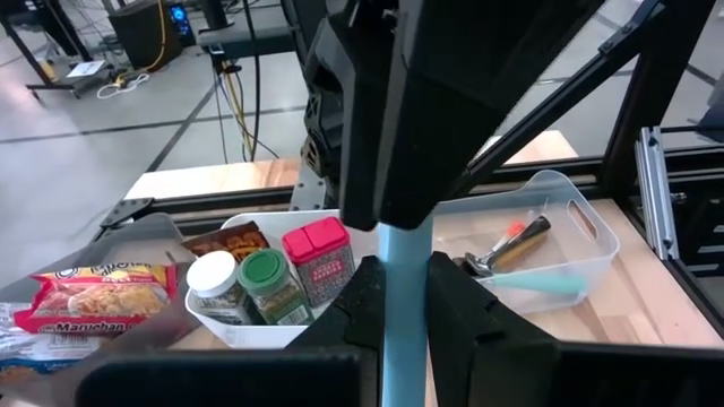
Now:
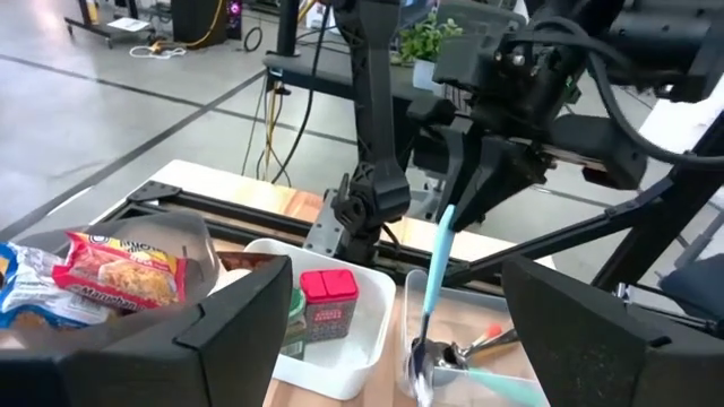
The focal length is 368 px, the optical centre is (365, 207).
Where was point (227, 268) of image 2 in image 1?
[200, 256]
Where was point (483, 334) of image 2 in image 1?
[503, 236]
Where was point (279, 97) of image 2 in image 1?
[235, 77]
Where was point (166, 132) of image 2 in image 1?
[159, 158]
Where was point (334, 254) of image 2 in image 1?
[322, 208]
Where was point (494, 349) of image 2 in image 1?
[521, 248]
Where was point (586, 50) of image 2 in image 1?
moved
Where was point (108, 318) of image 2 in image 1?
[100, 346]
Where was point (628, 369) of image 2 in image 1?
on the gripper
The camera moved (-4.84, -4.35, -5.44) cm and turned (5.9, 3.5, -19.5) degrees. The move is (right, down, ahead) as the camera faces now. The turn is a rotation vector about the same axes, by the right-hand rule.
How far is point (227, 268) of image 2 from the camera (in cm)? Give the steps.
Same point in image 1: (200, 256)
Lens distortion: small
With the camera's turn undone = (200, 256) rotated by (-5.9, -3.5, 19.5) degrees = (157, 232)
Parallax in x = 157 - 227 = -70 px
Pixels from centre = 157 - 365 = -208 px
Depth = (focal length * move right - pixels from centre * move ahead) / parallax = (368 * (-4.84) - (-208) * (-5.44)) / (-70) = (-1781.12 - 1131.52) / (-70) = -2912.64 / (-70) = 41.6 cm
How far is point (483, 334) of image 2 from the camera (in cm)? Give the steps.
Same point in image 1: (503, 236)
Lens distortion: small
With the camera's turn undone = (503, 236) rotated by (-5.9, -3.5, 19.5) degrees = (457, 314)
Parallax in x = 457 - 483 = -26 px
Pixels from centre = 457 - 365 = 92 px
Depth = (focal length * move right - pixels from centre * move ahead) / parallax = (368 * (-4.84) - 92 * (-5.44)) / (-26) = (-1781.12 - (-500.48)) / (-26) = -1280.64 / (-26) = 49.3 cm
